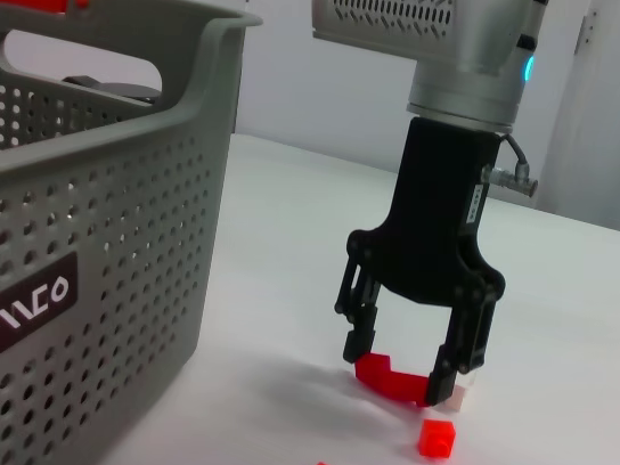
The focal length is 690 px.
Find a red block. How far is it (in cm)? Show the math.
Position in the image: (388, 380)
Endpoints: (356, 361), (424, 397)
Span in the image = √((424 − 356)² + (397 − 361)²) = 77 px
Physical span ≈ 4.4 cm
Depth = focal length × physical span ÷ span in the image = 690 × 4.4 ÷ 77 = 39.4 cm
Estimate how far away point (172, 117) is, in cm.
27.8
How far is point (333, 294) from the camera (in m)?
0.508
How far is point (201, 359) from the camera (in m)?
0.401
